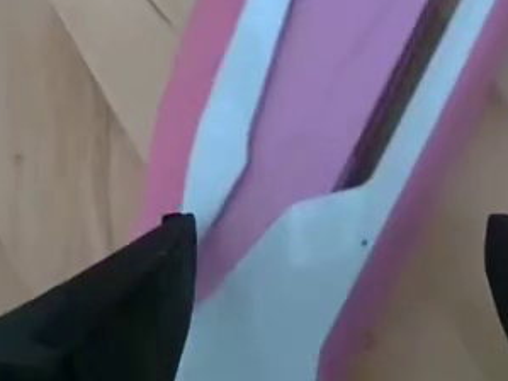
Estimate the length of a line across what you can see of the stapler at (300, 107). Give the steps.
Real span ≈ 6.6 cm
Opposite edges: (179, 53), (441, 170)
Apparent span = √((441 - 179)² + (170 - 53)²) = 287 px
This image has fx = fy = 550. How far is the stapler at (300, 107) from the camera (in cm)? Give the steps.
Distance from the camera = focal length · real span / apparent span = 550 · 6.6 / 287 = 12.6 cm
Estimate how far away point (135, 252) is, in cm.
8.7
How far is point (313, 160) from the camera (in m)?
0.116
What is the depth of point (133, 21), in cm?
16.4
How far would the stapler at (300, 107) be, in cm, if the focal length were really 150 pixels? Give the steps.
Distance from the camera = focal length · real span / apparent span = 150 · 6.6 / 287 = 3.4 cm
